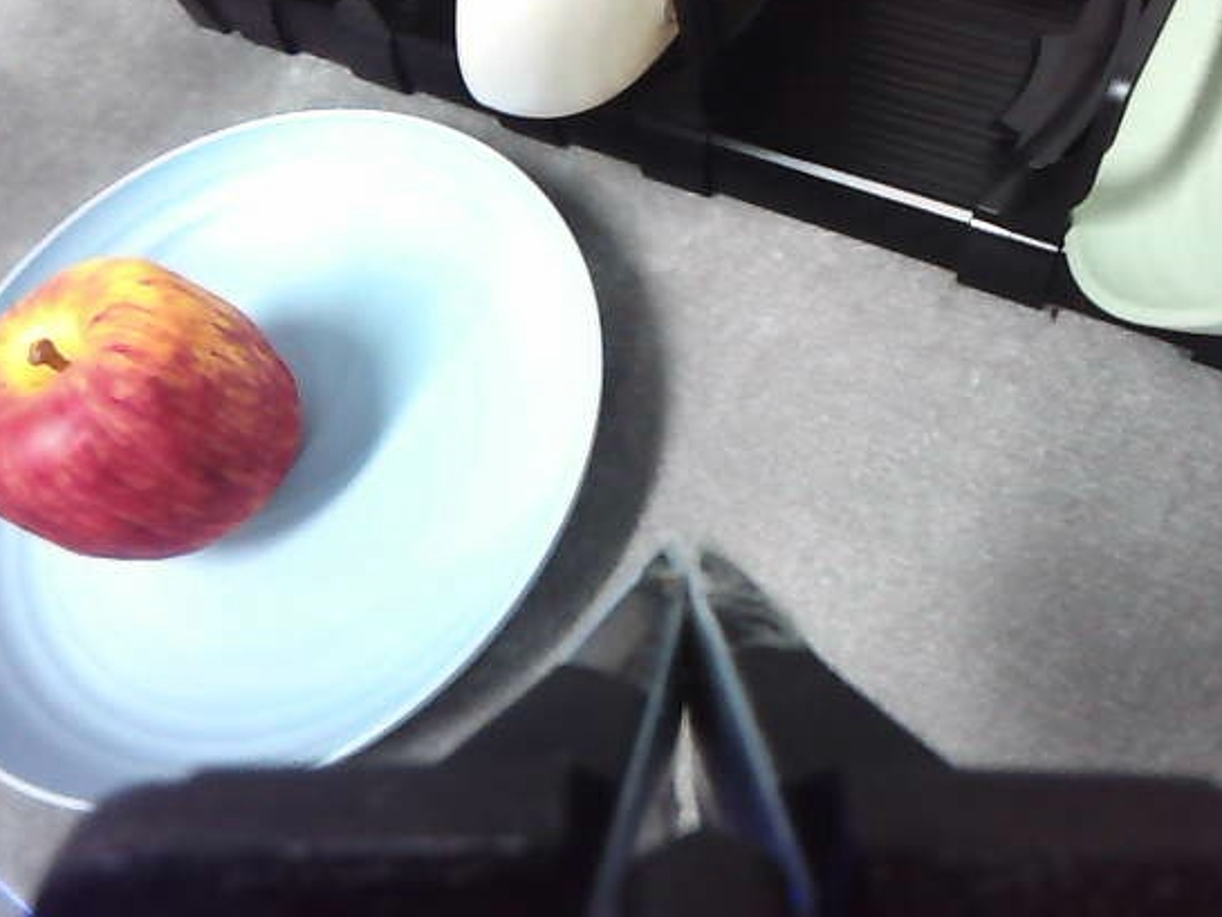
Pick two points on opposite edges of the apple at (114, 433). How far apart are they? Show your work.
Physical size ≈ 6.6 cm
Edge pixels: (50, 541), (202, 287)
Apparent size = √((202 - 50)² + (541 - 287)²) = 296 px
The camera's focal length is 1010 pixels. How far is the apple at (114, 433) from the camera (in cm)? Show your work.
Distance = focal length × physical size / apparent size = 1010 × 6.6 / 296 = 22.5 cm
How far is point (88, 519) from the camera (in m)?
0.223
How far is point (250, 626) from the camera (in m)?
0.261
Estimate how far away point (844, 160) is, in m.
0.291
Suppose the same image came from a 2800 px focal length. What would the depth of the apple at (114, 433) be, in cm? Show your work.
Distance = focal length × physical size / apparent size = 2800 × 6.6 / 296 = 62.4 cm
